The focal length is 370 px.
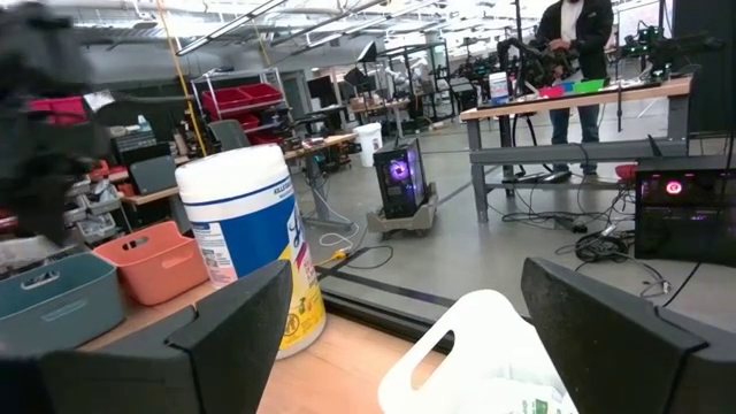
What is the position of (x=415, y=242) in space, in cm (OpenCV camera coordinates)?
(30.8, 22.4, 252.3)

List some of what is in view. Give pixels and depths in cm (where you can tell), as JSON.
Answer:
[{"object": "tub", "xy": [247, 247], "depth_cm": 33.2}, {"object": "person", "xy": [575, 35]}]

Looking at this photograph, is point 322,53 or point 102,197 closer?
point 102,197

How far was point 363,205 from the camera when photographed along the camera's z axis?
3424mm

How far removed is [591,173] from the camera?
2661mm

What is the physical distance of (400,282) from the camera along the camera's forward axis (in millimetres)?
2049

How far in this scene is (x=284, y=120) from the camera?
3.45m

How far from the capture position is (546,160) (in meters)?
2.05

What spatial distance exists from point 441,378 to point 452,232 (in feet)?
7.59

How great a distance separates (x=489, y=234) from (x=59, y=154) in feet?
7.61

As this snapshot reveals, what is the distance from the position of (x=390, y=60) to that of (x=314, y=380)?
15.744ft

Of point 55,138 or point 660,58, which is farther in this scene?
point 660,58

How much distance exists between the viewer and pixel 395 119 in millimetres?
4621

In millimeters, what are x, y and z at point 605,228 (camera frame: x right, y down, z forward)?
(1388, 114, 2175)

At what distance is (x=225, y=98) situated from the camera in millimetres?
3254

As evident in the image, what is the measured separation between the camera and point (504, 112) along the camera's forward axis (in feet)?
5.81

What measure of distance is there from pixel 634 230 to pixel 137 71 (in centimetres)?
439.7
